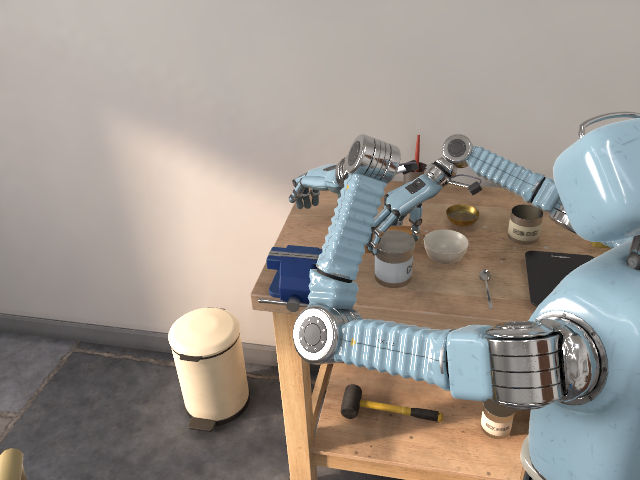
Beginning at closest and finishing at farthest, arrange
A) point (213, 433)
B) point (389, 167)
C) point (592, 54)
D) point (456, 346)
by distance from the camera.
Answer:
point (456, 346) → point (389, 167) → point (592, 54) → point (213, 433)

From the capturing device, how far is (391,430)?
73.44 inches

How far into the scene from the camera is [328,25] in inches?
65.70

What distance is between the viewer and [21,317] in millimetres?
2626

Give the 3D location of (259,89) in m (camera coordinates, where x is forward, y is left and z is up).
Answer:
(1.816, 0.183, 0.454)

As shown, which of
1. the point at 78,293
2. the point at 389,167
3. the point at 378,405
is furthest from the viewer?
the point at 78,293

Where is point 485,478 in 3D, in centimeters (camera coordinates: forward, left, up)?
(172.4, -47.4, -68.3)

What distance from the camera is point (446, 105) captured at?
1724mm

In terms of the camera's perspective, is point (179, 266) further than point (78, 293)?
No

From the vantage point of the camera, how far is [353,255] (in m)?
0.956

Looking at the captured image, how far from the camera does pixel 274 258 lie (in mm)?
1342

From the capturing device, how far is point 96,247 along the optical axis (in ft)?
7.597

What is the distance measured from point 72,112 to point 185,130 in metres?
0.397

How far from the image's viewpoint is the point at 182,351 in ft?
6.658

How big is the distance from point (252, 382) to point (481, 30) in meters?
1.537

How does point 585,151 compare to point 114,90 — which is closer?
point 585,151

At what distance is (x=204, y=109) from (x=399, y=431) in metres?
1.173

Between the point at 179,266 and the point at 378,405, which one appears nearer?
the point at 378,405

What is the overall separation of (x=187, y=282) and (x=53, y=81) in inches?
33.36

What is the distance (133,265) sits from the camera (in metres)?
2.327

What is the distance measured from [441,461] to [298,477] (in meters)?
0.450

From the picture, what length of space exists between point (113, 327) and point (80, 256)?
36.2cm

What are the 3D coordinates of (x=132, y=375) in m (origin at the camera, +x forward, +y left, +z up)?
(2.443, 0.761, -0.550)
